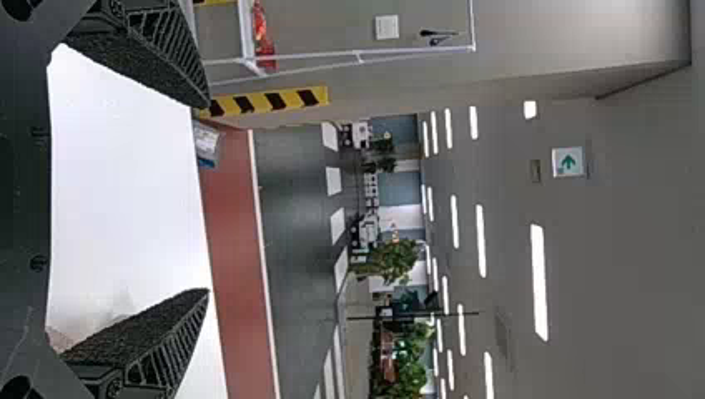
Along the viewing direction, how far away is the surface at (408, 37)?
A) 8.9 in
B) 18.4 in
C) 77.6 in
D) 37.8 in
C
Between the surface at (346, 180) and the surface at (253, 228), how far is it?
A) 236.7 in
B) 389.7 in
A
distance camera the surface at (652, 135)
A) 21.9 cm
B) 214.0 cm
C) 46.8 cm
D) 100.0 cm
B
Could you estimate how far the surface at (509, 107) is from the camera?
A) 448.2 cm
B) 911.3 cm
A
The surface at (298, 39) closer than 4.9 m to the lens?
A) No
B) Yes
B
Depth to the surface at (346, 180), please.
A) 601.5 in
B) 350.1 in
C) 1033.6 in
B
